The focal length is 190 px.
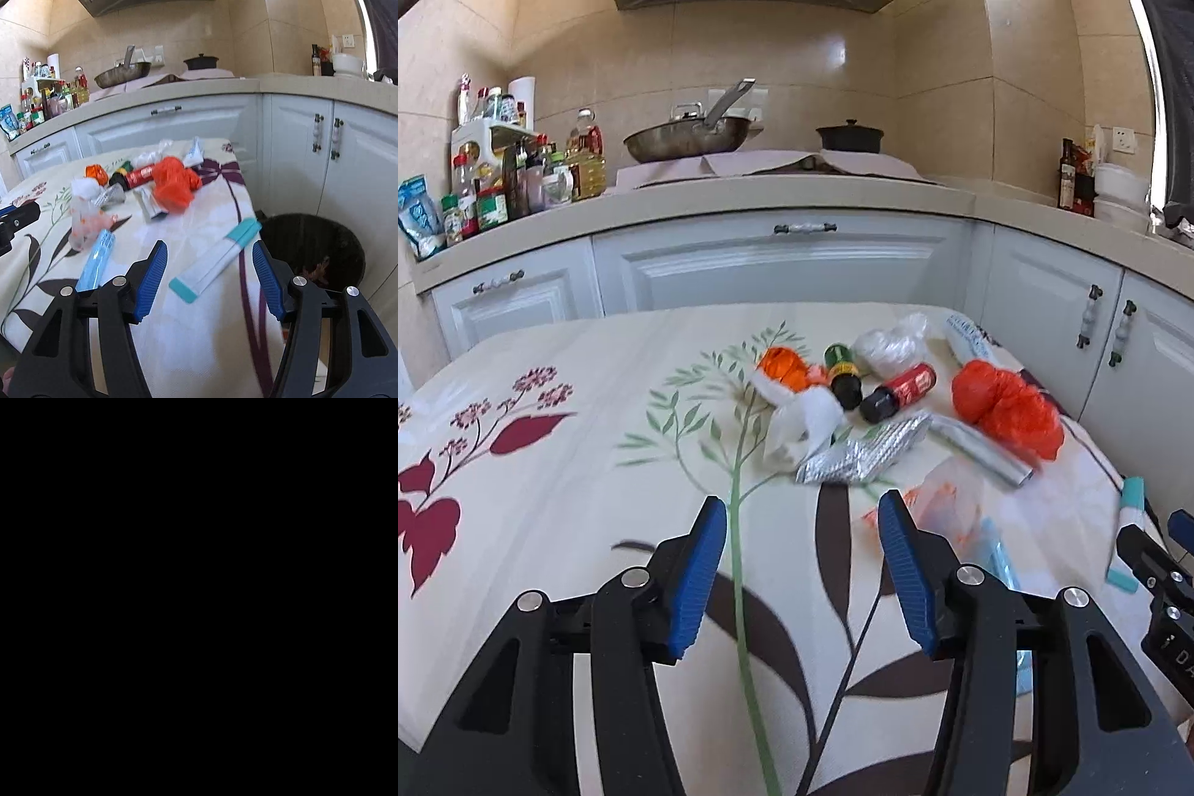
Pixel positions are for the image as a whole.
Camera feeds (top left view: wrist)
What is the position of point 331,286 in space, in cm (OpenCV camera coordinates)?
(33.2, 22.5, 35.1)

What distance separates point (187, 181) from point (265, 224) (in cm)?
28.5

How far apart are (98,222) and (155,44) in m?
1.27

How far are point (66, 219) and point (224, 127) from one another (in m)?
0.69

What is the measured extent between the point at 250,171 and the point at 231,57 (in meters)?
0.86

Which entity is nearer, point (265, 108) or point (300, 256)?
point (300, 256)

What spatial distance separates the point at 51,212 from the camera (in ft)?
0.80

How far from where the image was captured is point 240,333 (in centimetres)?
8.9

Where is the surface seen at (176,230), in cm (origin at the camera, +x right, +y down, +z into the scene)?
(-2.1, 3.0, 17.9)

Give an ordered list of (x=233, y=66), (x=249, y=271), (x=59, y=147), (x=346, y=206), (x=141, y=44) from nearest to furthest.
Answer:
1. (x=249, y=271)
2. (x=346, y=206)
3. (x=59, y=147)
4. (x=141, y=44)
5. (x=233, y=66)

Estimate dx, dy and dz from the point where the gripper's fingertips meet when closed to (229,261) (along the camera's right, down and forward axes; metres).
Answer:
(0.014, 0.013, 0.010)

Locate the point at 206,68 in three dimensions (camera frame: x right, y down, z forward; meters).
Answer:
(0.027, -0.674, 0.810)

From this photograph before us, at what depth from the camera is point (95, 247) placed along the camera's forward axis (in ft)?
0.48

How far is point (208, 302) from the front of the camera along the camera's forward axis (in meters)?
0.11

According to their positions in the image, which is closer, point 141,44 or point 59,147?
point 59,147

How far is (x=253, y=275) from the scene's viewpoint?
4.89 inches

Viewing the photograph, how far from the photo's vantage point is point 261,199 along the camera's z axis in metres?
0.98

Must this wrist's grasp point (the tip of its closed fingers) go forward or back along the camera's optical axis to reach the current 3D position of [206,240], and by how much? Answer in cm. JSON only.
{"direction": "forward", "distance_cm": 3.4}

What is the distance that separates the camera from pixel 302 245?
444mm

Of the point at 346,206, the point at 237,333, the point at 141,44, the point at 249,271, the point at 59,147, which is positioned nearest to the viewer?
the point at 237,333

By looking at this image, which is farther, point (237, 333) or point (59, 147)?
point (59, 147)

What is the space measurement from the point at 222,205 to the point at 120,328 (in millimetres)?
170

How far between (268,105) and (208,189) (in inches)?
25.51

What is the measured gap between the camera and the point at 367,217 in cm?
33.5

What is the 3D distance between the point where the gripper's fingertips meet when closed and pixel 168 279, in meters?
0.04

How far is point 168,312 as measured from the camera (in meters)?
0.11

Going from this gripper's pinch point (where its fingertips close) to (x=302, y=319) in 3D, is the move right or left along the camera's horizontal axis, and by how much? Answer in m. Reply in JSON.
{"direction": "right", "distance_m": 0.027}
